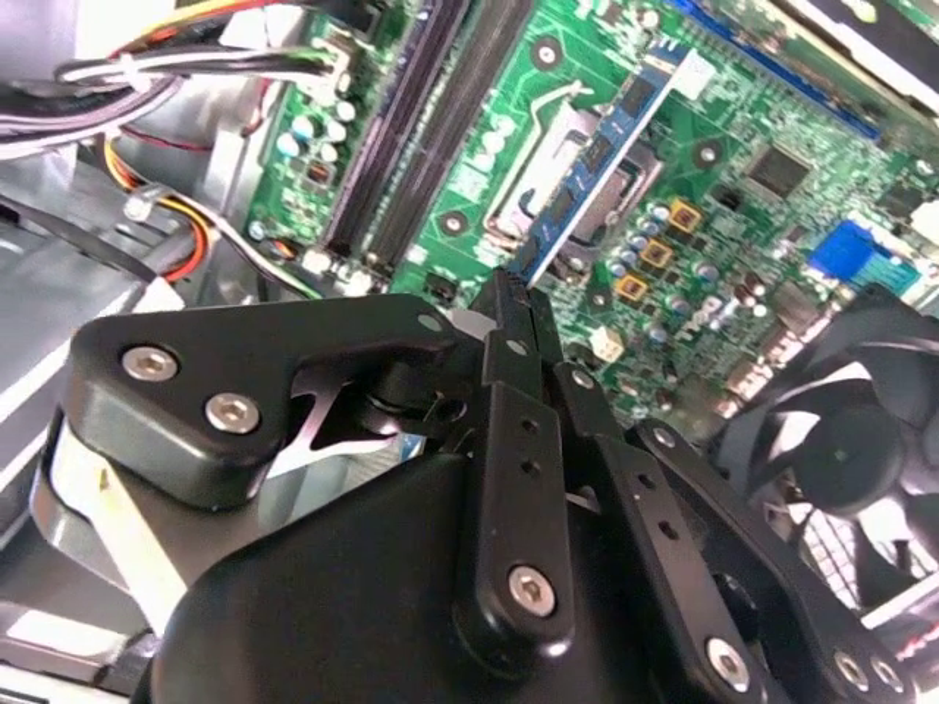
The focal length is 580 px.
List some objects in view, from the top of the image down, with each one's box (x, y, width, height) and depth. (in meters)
- black RAM slot: [367, 0, 167, 274]; 0.207 m
- black RAM slot: [323, 0, 148, 255]; 0.208 m
- green motherboard: [248, 0, 691, 439]; 0.237 m
- black cooling fan: [712, 286, 227, 320]; 0.187 m

